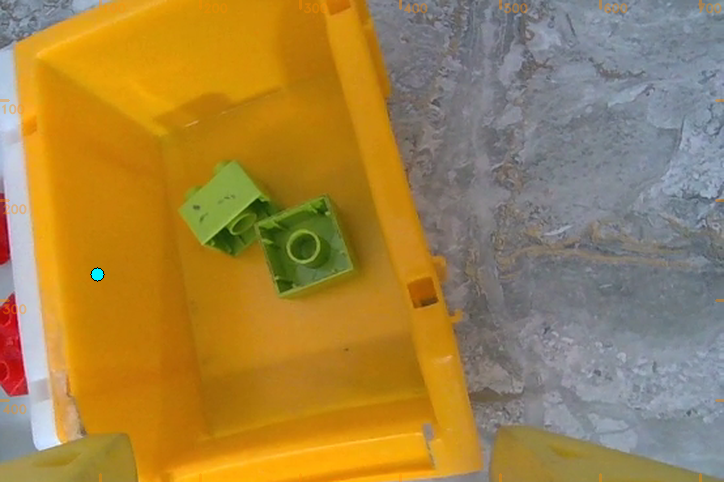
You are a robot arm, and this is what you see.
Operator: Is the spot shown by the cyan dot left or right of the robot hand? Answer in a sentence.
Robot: To grasp the spot shown by the cyan dot, the jaws have to slide left.
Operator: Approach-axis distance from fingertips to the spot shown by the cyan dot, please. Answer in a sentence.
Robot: The spot shown by the cyan dot lies ahead of the gripper tips, along the gripper axis, by 9.0 centimeters.
